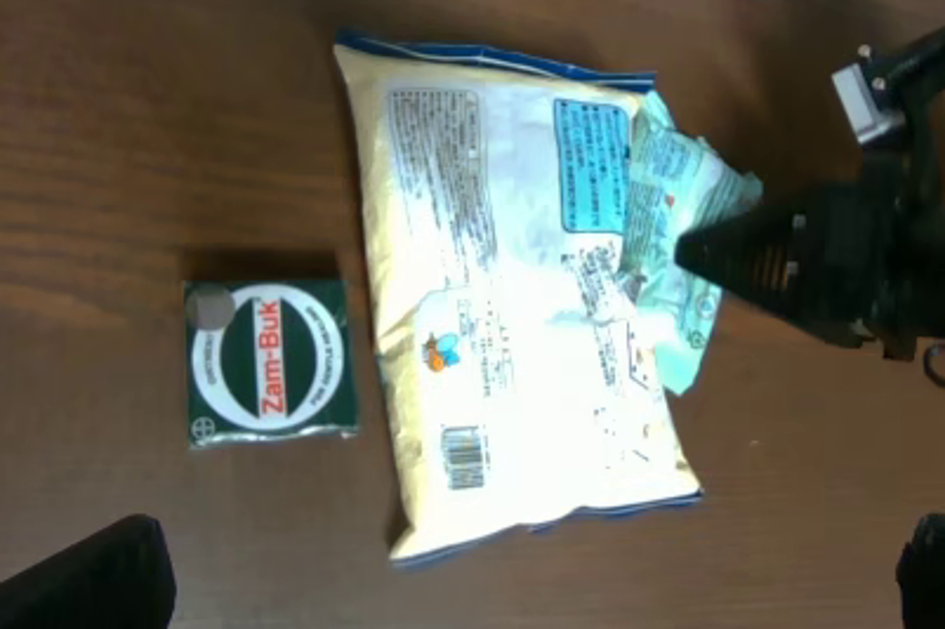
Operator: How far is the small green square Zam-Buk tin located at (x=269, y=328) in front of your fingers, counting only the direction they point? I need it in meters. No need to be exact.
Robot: about 0.19 meters
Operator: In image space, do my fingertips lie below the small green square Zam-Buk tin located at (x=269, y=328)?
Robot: yes
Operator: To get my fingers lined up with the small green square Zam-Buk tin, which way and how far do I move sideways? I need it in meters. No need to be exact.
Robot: left 0.10 meters
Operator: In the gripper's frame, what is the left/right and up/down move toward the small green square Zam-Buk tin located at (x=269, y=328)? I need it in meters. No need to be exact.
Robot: left 0.10 meters, down 0.07 meters
